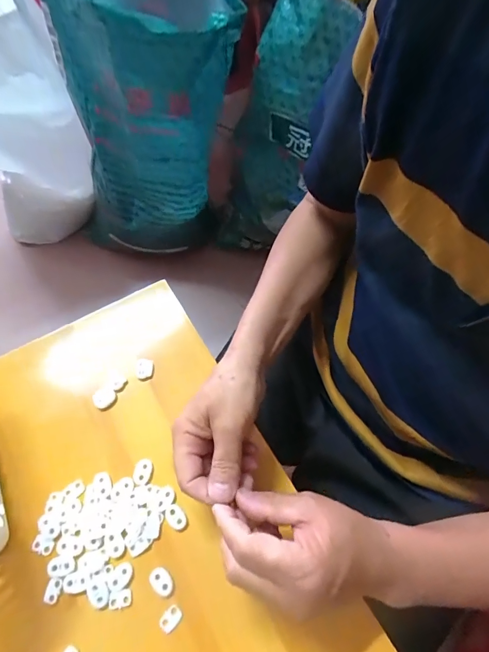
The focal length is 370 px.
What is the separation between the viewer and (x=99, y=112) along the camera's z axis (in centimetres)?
71.8

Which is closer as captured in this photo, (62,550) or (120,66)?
(62,550)

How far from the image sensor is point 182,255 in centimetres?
103.8

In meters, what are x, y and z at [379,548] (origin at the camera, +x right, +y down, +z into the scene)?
(0.099, 0.163, 0.268)

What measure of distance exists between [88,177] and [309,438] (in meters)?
0.821

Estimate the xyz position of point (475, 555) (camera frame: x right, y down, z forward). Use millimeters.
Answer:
(175, 174, 278)

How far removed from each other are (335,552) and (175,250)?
2.904 feet

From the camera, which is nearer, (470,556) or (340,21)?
(470,556)

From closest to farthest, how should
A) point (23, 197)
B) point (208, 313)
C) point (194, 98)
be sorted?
point (194, 98)
point (23, 197)
point (208, 313)

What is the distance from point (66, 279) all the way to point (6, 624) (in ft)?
3.224

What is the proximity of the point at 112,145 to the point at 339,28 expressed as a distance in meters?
0.461

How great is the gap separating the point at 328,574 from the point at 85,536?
219mm

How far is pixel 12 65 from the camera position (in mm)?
651

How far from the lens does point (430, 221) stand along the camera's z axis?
0.270 meters

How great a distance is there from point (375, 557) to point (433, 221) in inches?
9.73

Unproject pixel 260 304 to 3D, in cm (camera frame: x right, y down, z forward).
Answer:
(1.5, -2.1, 35.4)

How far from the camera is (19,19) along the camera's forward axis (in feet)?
2.017

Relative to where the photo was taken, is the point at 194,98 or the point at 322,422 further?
the point at 194,98

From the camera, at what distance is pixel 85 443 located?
1.385ft

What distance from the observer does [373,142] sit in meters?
0.278

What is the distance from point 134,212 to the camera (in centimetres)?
86.3

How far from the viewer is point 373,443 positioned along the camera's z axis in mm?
427

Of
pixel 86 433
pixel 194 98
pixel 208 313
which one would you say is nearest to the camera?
pixel 86 433
